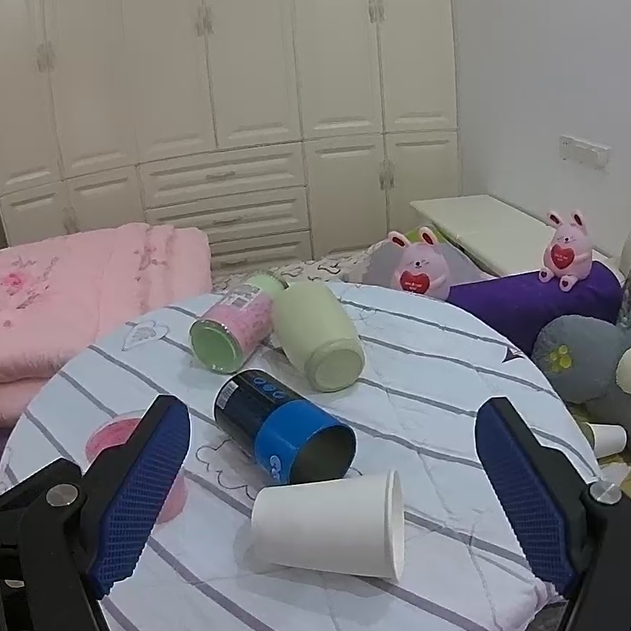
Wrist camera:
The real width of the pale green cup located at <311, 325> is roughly 7.3 cm.
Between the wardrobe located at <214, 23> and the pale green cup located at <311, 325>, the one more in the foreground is the pale green cup.
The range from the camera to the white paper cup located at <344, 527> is 22.6 cm.
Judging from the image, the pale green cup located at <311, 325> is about 12.1 cm long.
